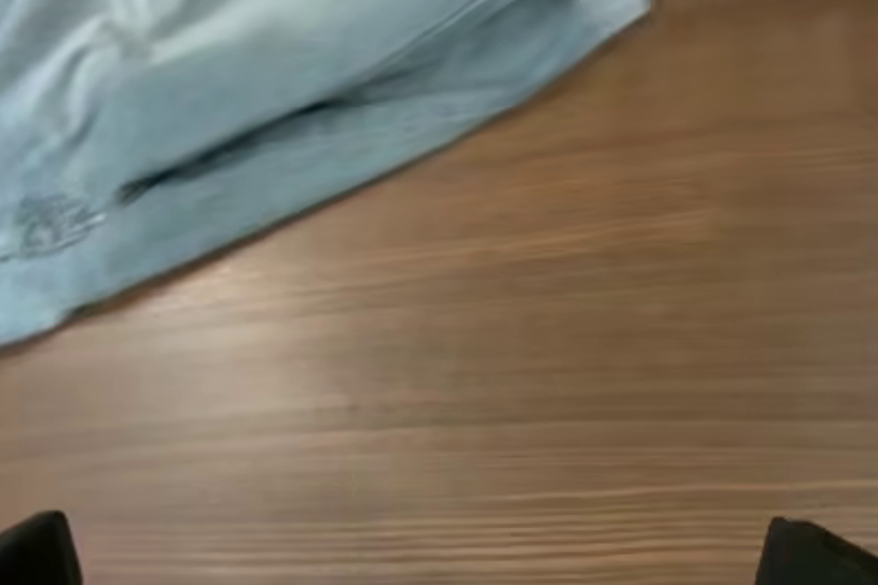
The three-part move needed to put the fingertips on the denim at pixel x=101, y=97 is 0.192 m left, 0.003 m up and 0.340 m forward.
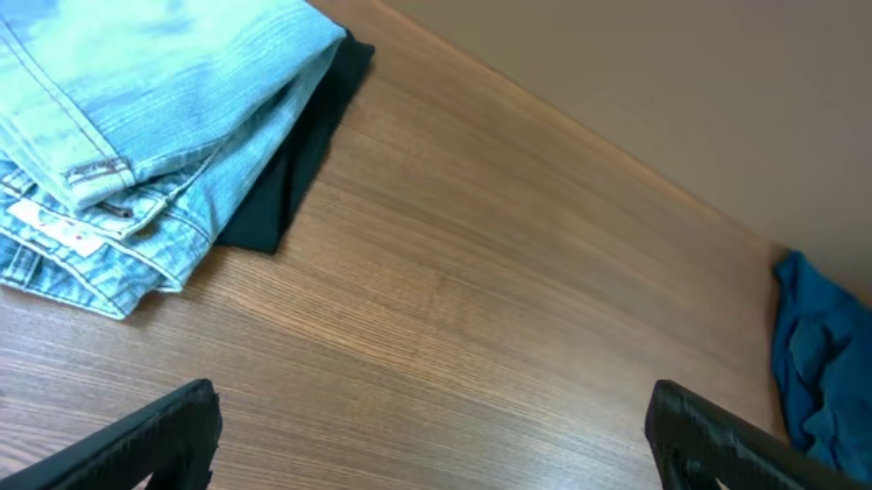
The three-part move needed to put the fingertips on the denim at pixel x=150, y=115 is 0.195 m left, 0.021 m up and 0.236 m forward.
